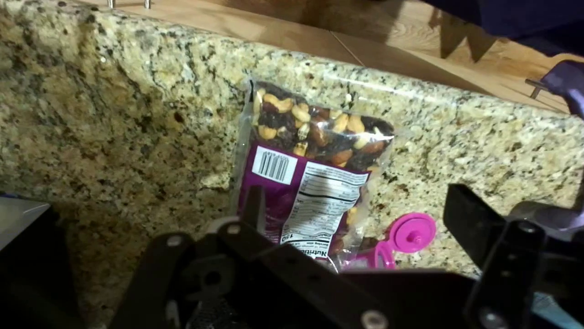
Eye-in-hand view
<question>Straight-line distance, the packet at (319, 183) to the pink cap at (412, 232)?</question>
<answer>Approximately 14.9 centimetres.</answer>
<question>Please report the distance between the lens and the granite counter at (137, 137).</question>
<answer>That's 31.9 centimetres.</answer>
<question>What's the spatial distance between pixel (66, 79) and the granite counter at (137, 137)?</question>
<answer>They're about 7.4 centimetres apart.</answer>
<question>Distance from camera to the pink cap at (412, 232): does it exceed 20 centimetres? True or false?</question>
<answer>True</answer>
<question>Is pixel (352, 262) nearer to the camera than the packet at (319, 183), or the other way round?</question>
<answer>The packet at (319, 183) is closest.</answer>
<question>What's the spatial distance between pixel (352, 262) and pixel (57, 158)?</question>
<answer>My estimate is 31.8 centimetres.</answer>
